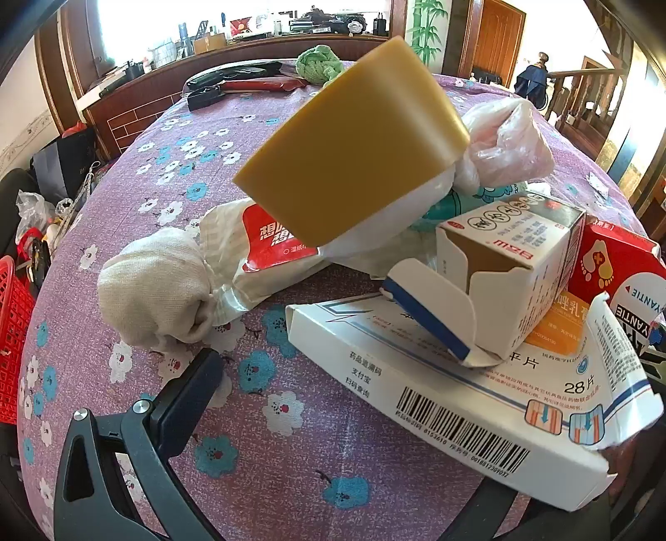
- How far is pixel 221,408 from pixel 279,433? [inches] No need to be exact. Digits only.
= 1
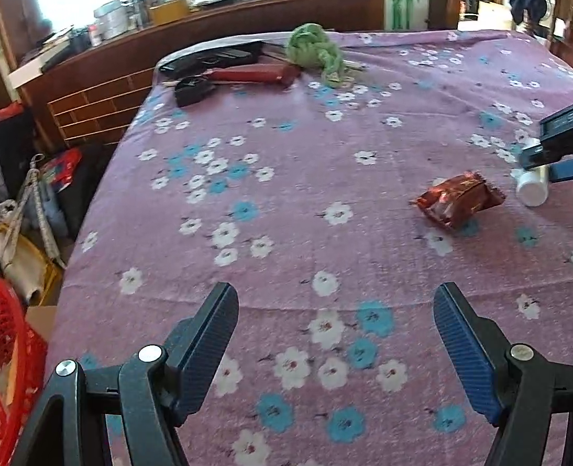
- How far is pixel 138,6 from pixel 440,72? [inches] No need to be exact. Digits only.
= 34
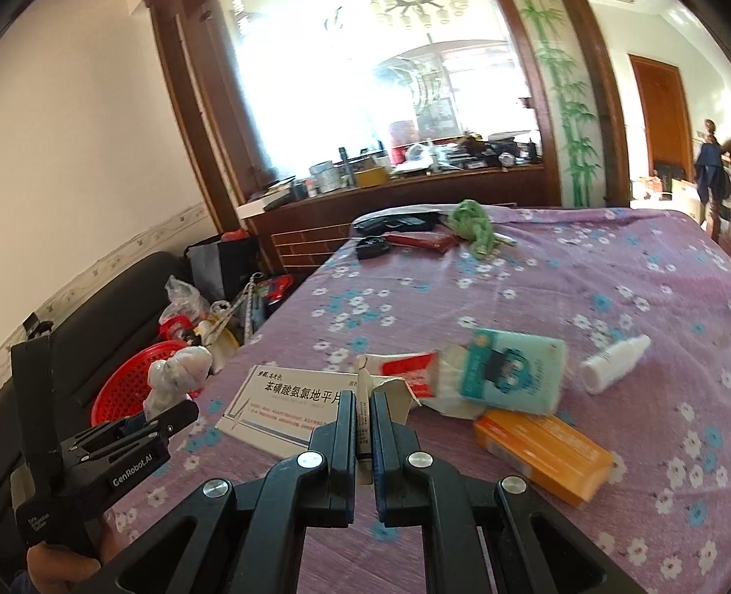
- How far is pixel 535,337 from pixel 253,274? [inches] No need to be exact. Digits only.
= 51
